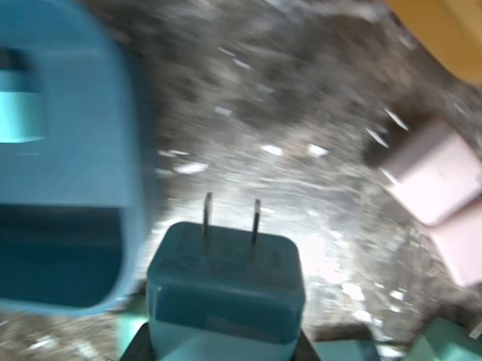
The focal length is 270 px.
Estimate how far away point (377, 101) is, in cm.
16.6
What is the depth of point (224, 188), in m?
0.196
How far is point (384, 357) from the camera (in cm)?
20.3
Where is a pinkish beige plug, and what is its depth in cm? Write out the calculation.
Position in the image: (436, 176)
Endpoints: (405, 140), (460, 207)
Size in the image = sqrt((460 - 405)^2 + (207 - 140)^2) = 87 px
True size ≈ 4.6 cm
Distance from the camera = focal length * true size / size in the image = 270 * 4.6 / 87 = 14.3 cm
